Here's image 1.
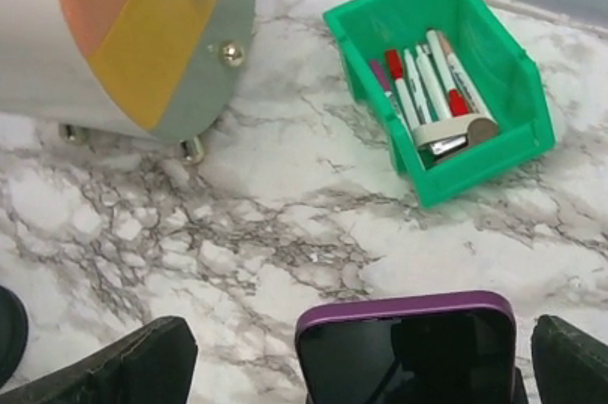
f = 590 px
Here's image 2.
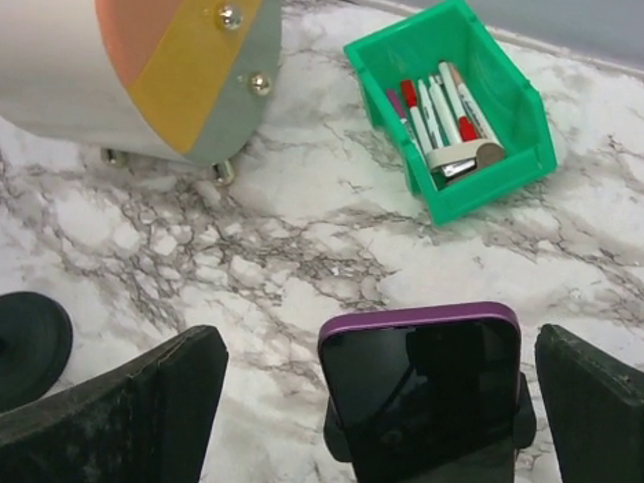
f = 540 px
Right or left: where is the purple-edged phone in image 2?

right

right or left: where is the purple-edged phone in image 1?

right

